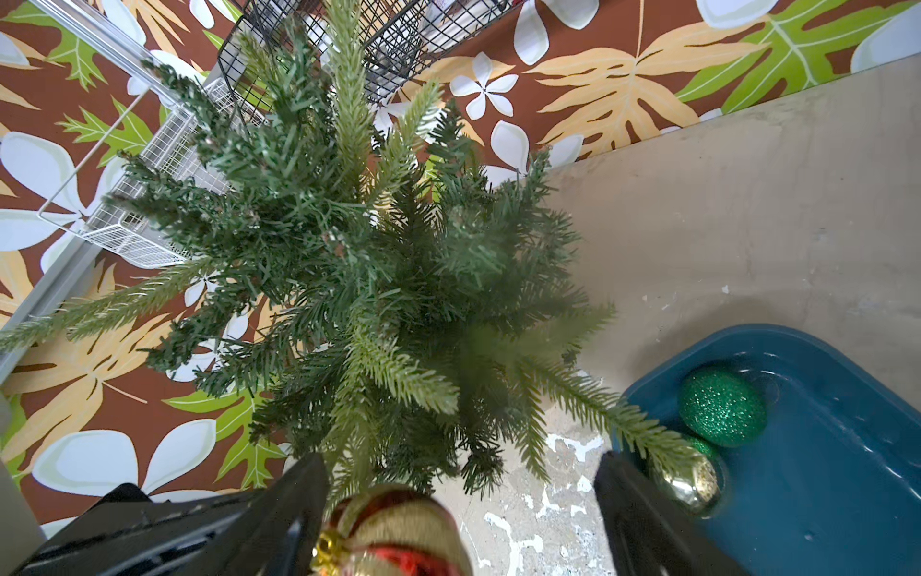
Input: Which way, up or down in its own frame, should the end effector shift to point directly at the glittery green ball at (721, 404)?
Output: down
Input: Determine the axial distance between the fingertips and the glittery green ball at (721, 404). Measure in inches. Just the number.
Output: 4.8
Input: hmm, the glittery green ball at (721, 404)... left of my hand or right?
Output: right
